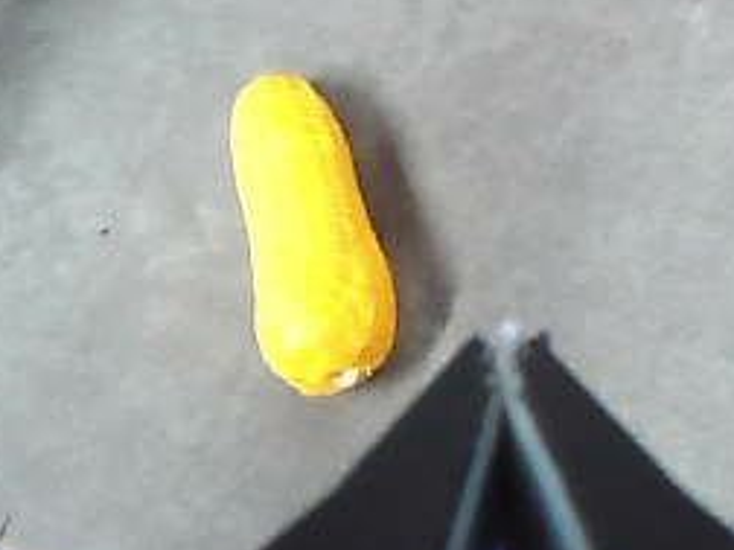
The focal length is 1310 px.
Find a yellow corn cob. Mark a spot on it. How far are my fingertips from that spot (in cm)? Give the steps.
Where the fingertips would meet: pixel (514, 365), depth ≈ 13.4 cm
Yellow corn cob: pixel (321, 269), depth ≈ 42.2 cm
Ahead = object depth - fingertip depth = 42.2 - 13.4 = 28.8 cm
Right of the fingertips ≈ -6.2 cm
Down from the fingertips ≈ 2.5 cm
Straight-line distance = sqrt(ahead^2 + right^2 + down^2) = sqrt(28.8^2 + (-6.2)^2 + 2.5^2) = 29.6 cm
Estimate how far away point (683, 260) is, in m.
0.411
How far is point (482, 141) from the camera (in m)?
0.466
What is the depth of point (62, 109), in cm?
57.4
